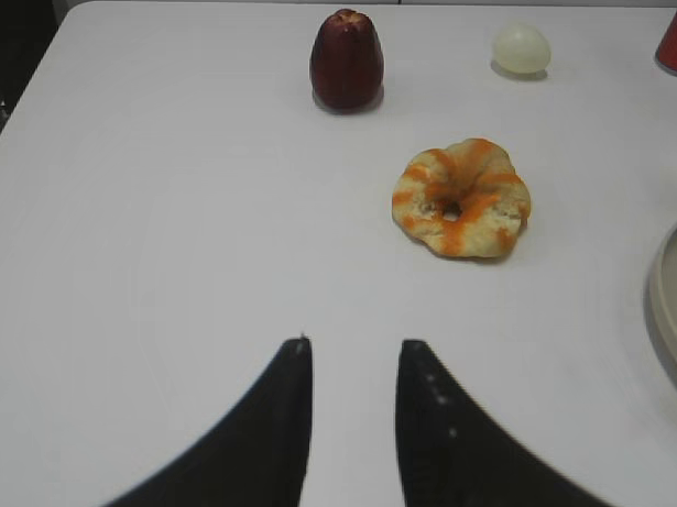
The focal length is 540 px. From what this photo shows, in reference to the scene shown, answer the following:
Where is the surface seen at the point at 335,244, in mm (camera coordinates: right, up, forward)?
(-2, 7, 404)

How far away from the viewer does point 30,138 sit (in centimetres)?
46.1

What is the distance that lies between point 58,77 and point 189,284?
0.934 ft

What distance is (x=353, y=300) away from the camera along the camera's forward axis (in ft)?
1.23

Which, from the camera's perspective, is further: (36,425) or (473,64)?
(473,64)

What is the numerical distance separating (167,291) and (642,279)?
1.111ft

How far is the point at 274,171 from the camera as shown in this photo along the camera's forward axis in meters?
0.45

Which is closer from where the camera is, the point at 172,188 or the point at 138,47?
the point at 172,188

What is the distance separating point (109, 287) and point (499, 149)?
11.87 inches

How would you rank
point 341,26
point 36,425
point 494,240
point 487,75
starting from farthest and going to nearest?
point 487,75, point 341,26, point 494,240, point 36,425

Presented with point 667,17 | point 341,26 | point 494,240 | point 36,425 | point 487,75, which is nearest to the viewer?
point 36,425

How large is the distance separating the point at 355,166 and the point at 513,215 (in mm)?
140

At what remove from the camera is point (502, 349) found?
14.13 inches

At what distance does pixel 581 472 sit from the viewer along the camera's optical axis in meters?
0.32

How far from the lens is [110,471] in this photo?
307mm

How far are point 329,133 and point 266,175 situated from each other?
7.6cm

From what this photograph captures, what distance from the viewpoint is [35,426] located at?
31.9cm

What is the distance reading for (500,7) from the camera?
2.109 feet

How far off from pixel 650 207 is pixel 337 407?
306 millimetres

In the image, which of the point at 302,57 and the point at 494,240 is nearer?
the point at 494,240

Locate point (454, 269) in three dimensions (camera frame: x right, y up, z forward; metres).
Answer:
(0.084, -0.012, 0.394)

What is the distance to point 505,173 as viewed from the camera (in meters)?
0.41

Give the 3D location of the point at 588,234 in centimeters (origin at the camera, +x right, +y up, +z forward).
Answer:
(19.4, 1.5, 42.1)
